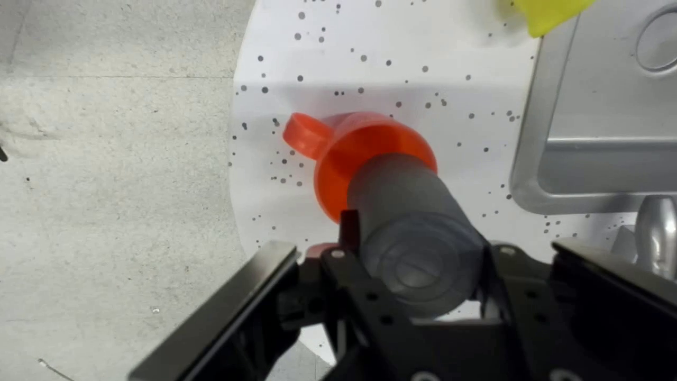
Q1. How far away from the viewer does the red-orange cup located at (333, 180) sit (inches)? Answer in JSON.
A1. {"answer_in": 7.4}

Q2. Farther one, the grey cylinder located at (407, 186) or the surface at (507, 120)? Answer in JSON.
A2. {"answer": "surface at (507, 120)"}

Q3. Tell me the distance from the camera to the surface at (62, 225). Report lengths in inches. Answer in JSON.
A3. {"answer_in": 34.2}

